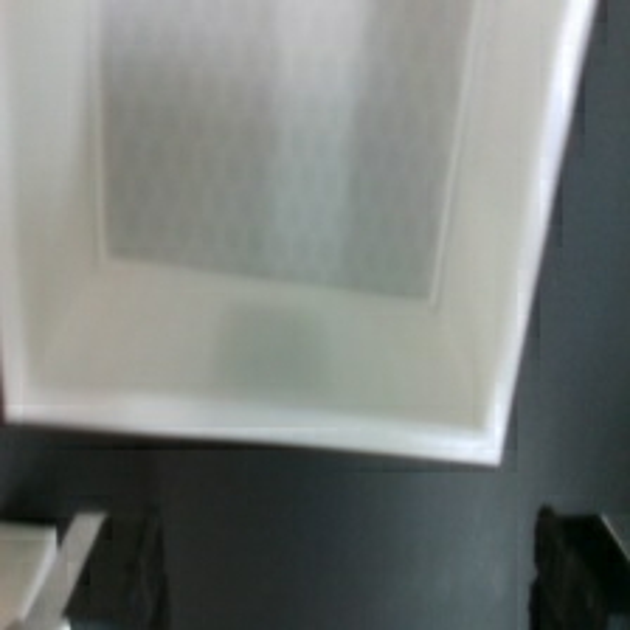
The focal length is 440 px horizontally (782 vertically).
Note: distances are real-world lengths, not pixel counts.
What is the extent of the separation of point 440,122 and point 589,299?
6.0 cm

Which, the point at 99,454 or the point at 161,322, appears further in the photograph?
the point at 99,454

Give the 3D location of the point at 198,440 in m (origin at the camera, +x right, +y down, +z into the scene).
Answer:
(-0.039, 0.024, 0.145)

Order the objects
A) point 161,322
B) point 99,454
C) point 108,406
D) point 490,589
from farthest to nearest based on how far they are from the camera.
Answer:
point 490,589, point 99,454, point 161,322, point 108,406

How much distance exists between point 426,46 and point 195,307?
7.4 cm

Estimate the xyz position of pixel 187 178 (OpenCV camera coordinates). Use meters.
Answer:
(-0.037, -0.021, 0.124)

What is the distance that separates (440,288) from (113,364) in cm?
8.9

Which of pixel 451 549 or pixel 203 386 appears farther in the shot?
pixel 451 549

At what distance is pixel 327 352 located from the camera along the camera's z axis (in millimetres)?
115

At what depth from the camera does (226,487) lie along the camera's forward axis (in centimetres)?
14.9

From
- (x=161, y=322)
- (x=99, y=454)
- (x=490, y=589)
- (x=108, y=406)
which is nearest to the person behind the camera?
(x=108, y=406)

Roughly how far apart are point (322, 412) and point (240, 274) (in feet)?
0.14

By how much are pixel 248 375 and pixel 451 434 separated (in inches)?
1.85

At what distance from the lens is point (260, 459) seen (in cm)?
14.8

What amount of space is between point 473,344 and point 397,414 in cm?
2.5

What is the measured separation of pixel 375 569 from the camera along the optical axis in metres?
0.16

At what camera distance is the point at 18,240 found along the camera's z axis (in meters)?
0.09

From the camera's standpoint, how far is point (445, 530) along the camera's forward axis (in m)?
0.16

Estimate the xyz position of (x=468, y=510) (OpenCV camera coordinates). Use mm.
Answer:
(52, 40, 157)

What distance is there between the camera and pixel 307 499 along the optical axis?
15.2 centimetres

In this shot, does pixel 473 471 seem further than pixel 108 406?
Yes

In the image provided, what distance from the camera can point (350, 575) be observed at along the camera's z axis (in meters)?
0.16

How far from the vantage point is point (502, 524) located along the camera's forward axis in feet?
0.52
